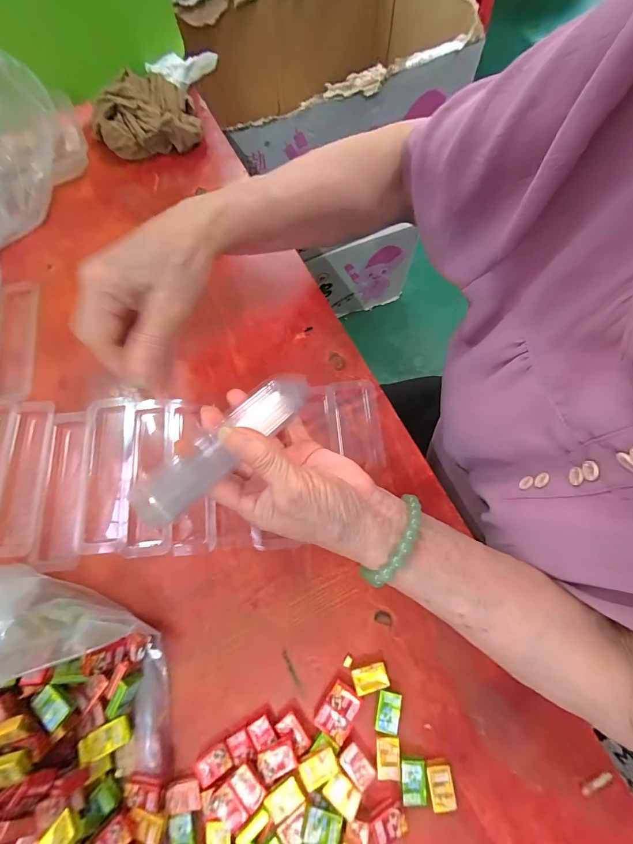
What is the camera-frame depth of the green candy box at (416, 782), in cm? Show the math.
Edges: (412, 757), (414, 807)
True size parallel to the image plane ≈ 3.6 cm
Size in the image = √((414 - 412)² + (807 - 757)²) = 50 px
Focal length ≈ 320 px
Depth = focal length × true size / size in the image = 320 × 3.6 / 50 = 23.0 cm
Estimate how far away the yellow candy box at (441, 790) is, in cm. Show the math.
Edges: (436, 759), (445, 813)
True size parallel to the image plane ≈ 3.9 cm
Size in the image = √((445 - 436)² + (813 - 759)²) = 55 px
Depth = focal length × true size / size in the image = 320 × 3.9 / 55 = 22.7 cm
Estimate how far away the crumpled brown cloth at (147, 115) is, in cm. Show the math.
Edges: (92, 124), (202, 125)
True size parallel to the image plane ≈ 13.2 cm
Size in the image = √((202 - 92)² + (125 - 124)²) = 110 px
Depth = focal length × true size / size in the image = 320 × 13.2 / 110 = 38.4 cm
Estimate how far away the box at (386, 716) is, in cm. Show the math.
Edges: (391, 691), (385, 735)
True size parallel to the image plane ≈ 3.3 cm
Size in the image = √((391 - 385)² + (735 - 691)²) = 44 px
Depth = focal length × true size / size in the image = 320 × 3.3 / 44 = 24.0 cm
